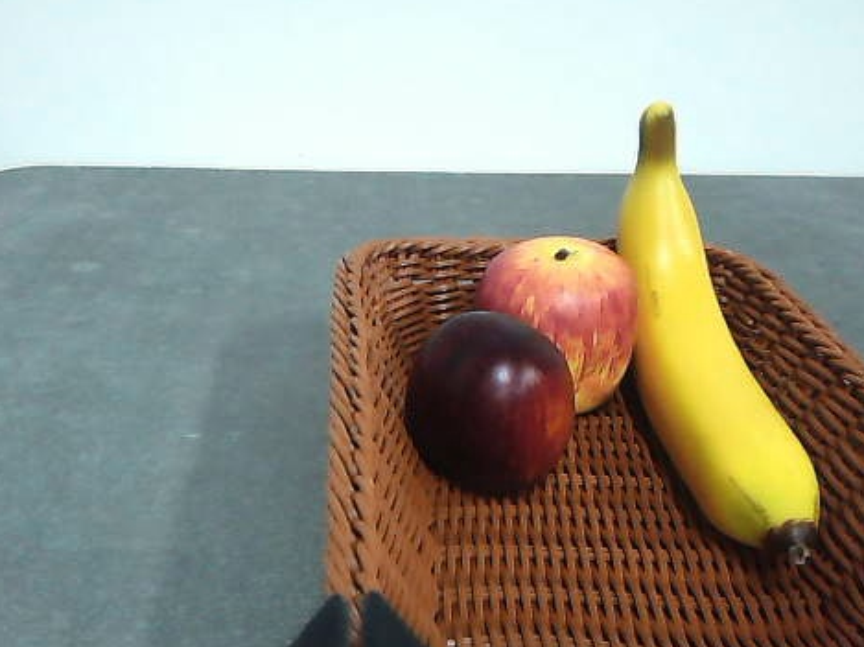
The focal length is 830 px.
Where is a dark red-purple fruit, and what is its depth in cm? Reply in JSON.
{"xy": [492, 393], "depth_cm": 29.7}
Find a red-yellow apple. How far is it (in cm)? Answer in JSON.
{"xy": [560, 282], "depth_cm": 34.0}
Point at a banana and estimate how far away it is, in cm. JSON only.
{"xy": [737, 454], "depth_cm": 29.4}
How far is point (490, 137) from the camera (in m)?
0.69
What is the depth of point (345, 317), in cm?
33.6
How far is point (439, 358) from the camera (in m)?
0.31
